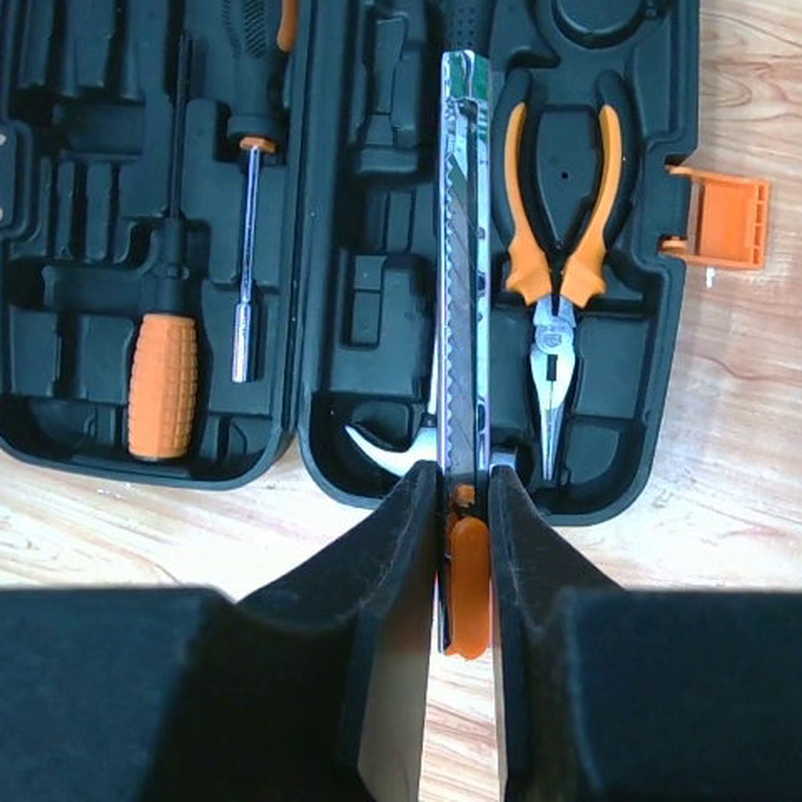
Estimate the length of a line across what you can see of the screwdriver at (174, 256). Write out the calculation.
Physical size ≈ 18.3 cm
Edge pixels: (157, 460), (192, 43)
Size in pixels = √((192 − 157)² + (460 − 43)²) = 418 px
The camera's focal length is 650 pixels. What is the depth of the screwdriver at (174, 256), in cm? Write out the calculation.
Distance = focal length × physical size / size in pixels = 650 × 18.3 / 418 = 28.5 cm
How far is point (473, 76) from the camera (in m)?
0.131
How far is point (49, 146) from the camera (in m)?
0.290
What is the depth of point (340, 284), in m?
0.270
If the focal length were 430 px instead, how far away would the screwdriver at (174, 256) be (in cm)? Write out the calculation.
Distance = focal length × physical size / size in pixels = 430 × 18.3 / 418 = 18.8 cm
